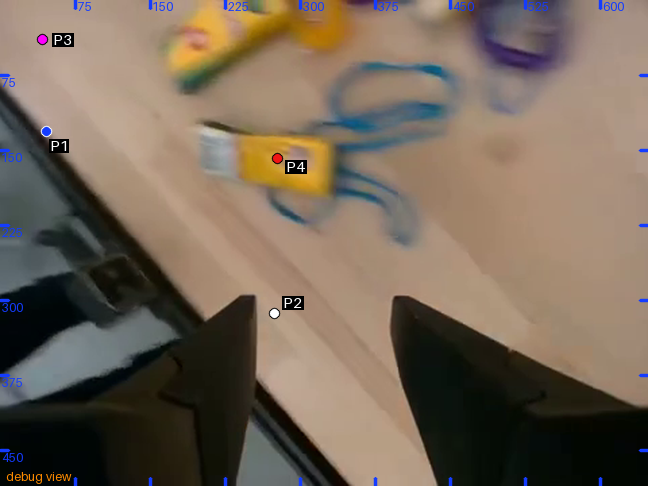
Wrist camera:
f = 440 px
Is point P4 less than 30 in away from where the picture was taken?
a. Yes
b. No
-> a
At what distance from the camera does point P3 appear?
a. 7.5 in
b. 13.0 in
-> b
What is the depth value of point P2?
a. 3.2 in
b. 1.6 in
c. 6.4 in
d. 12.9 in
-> d
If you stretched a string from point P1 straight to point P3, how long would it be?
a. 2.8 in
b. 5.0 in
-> a
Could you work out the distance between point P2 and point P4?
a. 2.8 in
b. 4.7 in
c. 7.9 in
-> b
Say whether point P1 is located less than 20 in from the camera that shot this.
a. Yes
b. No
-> a
